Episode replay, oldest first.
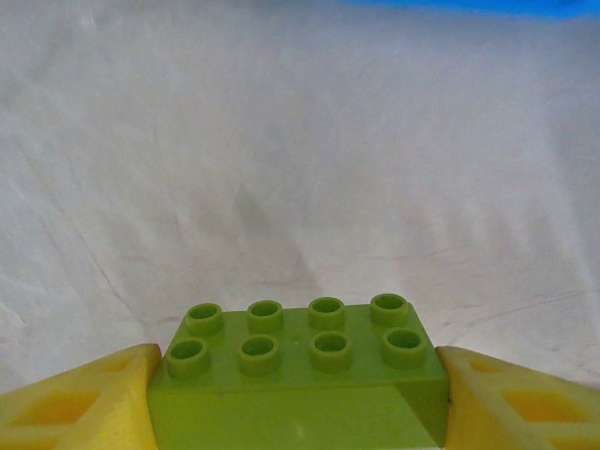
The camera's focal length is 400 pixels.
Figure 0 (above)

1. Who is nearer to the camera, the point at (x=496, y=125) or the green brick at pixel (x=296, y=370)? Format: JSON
{"estimate": "green brick at pixel (x=296, y=370)"}
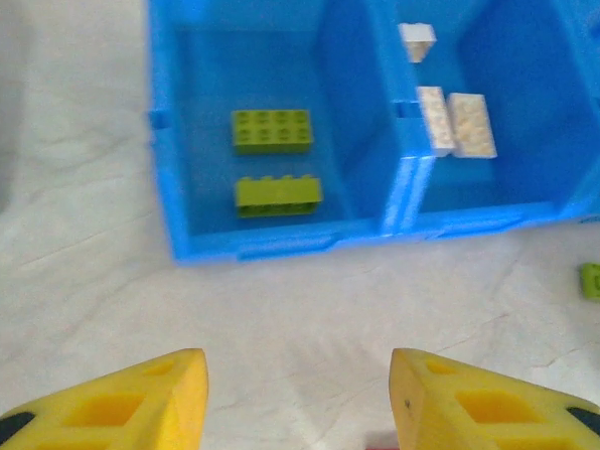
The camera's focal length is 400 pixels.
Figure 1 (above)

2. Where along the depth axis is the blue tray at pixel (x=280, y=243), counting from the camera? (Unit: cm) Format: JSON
{"estimate_cm": 27.2}
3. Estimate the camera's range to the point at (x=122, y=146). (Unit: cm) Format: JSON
{"estimate_cm": 32.1}
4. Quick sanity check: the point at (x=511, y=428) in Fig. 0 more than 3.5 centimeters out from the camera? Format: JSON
{"estimate": true}
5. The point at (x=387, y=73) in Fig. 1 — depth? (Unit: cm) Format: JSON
{"estimate_cm": 24.9}
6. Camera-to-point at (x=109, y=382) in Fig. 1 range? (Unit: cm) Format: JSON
{"estimate_cm": 7.3}
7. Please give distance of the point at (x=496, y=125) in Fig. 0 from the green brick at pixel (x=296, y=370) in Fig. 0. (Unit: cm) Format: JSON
{"estimate_cm": 12.2}
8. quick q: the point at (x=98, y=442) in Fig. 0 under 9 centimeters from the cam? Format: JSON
{"estimate": true}
